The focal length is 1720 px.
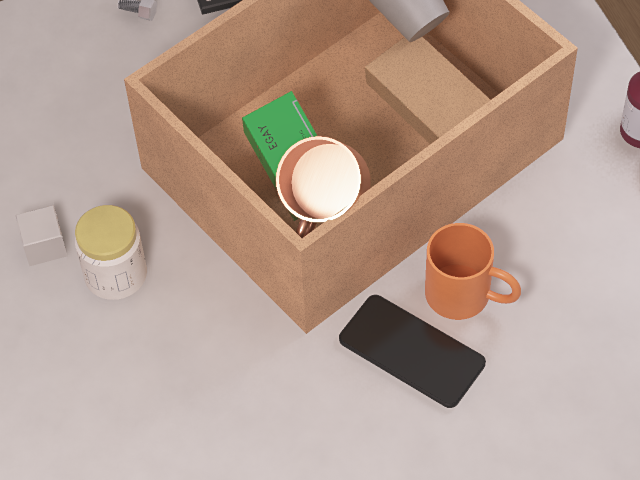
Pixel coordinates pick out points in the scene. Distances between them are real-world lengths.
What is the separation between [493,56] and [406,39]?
11.0 centimetres

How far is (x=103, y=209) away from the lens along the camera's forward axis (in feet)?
6.162

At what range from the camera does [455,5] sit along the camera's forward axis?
6.645 feet

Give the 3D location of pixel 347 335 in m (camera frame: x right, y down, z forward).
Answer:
(0.030, 0.105, 1.886)

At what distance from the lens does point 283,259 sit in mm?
1811

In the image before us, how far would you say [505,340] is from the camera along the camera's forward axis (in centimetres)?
188.6

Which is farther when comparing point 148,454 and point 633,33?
point 633,33

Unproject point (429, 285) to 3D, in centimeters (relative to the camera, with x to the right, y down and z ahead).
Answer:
(12.0, 5.0, 188.0)

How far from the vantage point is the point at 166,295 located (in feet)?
6.329

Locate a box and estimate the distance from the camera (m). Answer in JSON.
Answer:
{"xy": [423, 87], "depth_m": 1.962}

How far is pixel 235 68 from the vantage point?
199.9cm

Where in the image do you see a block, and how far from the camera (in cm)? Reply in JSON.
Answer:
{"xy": [41, 235], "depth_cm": 192.4}

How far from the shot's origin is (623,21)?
301.2 centimetres

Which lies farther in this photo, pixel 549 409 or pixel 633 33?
pixel 633 33

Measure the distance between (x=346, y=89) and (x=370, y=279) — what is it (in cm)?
27.7

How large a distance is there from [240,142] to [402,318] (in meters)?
0.309

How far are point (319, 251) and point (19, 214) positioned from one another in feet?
1.233

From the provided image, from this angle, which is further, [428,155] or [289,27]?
[289,27]

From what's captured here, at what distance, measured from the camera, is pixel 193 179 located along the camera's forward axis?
1.894 metres
